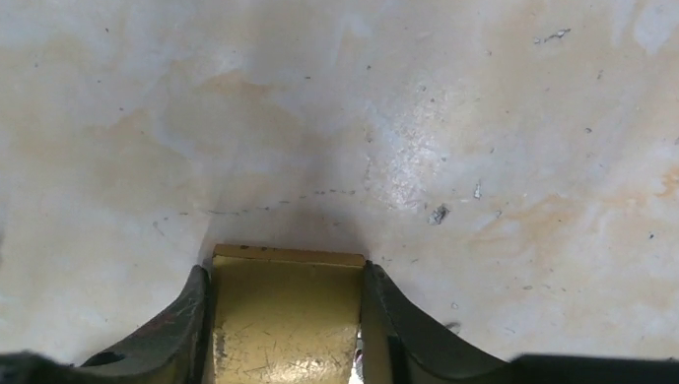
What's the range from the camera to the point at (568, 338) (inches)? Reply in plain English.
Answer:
From the viewpoint of this photo, the point at (568, 338) is 6.9 in away.
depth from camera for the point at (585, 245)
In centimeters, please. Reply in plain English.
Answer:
The z-distance from the camera to the point at (585, 245) is 16.0 cm.
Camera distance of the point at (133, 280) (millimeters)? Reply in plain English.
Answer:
The range from the camera to the point at (133, 280) is 143 mm.
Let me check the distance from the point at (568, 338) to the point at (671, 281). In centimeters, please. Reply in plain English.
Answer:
The point at (671, 281) lies at a distance from the point at (568, 338) of about 4.4 cm.
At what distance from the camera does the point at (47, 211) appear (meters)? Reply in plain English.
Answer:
From the viewpoint of this photo, the point at (47, 211) is 0.132 m away.
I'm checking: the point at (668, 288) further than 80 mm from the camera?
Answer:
yep
